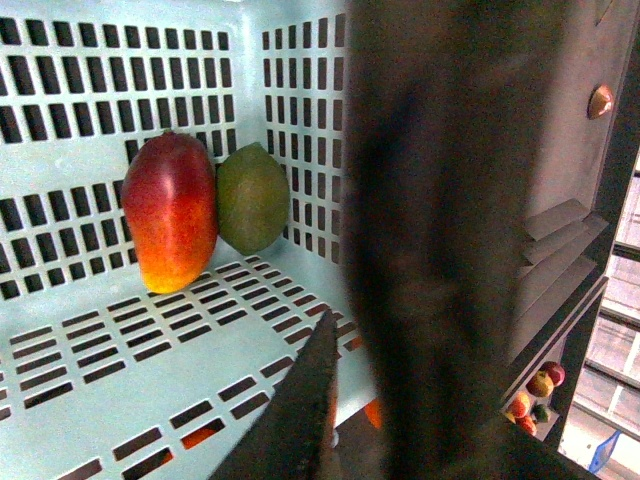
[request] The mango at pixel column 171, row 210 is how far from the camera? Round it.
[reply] 11 in
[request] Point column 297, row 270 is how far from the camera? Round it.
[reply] 14 in
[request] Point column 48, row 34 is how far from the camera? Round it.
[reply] 9 in
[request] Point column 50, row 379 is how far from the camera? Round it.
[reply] 9 in
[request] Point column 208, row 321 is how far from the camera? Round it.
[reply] 12 in
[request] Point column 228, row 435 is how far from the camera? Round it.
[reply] 9 in
